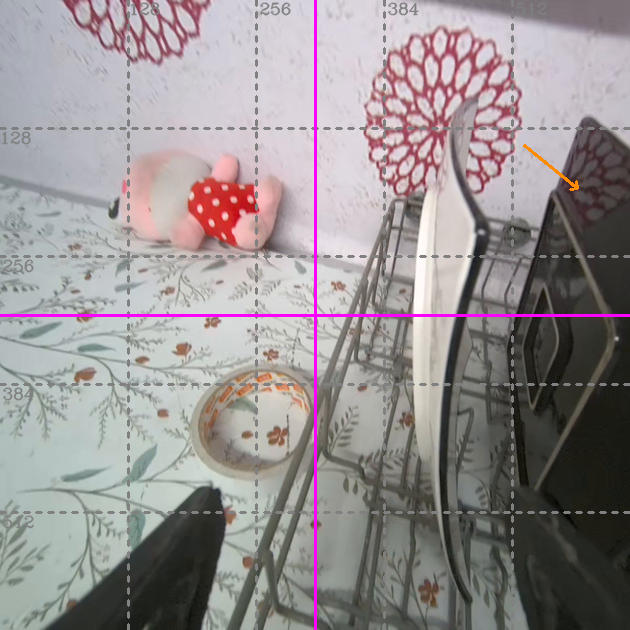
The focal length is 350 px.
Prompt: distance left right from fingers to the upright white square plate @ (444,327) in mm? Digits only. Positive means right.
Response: +24

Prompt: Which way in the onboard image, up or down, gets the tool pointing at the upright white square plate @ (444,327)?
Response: up

